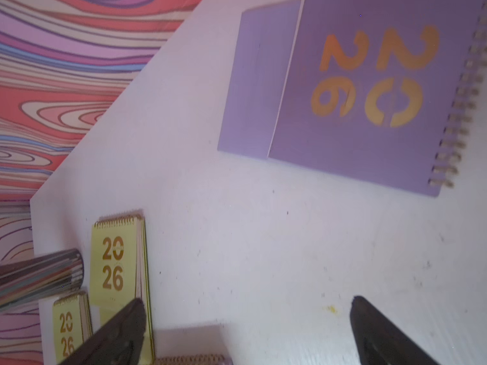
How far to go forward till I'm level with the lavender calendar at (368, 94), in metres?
About 0.129m, forward only.
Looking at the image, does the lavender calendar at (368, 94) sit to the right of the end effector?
yes
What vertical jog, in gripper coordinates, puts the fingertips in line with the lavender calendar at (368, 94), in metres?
Go 0.072m up.
